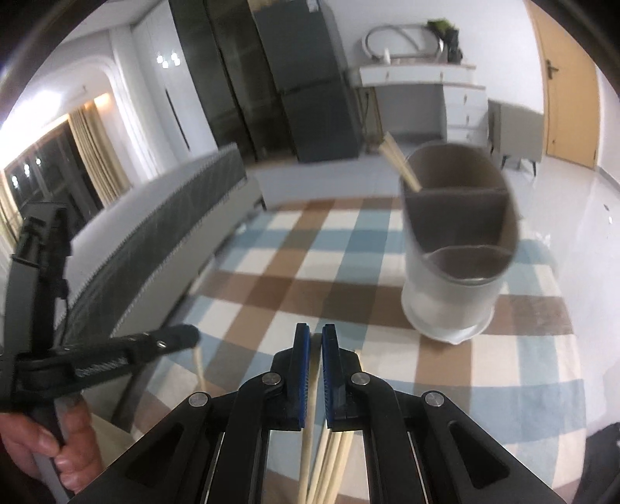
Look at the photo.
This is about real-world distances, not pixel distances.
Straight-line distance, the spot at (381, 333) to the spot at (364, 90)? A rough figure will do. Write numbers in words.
two hundred eight centimetres
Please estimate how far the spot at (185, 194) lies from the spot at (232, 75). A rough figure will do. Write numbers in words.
one hundred forty-five centimetres
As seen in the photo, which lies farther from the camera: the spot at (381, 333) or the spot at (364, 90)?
the spot at (364, 90)
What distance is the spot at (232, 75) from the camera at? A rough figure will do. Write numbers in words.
one hundred thirty-eight centimetres
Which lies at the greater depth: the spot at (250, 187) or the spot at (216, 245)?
the spot at (250, 187)
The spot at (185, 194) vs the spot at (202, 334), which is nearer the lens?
the spot at (202, 334)
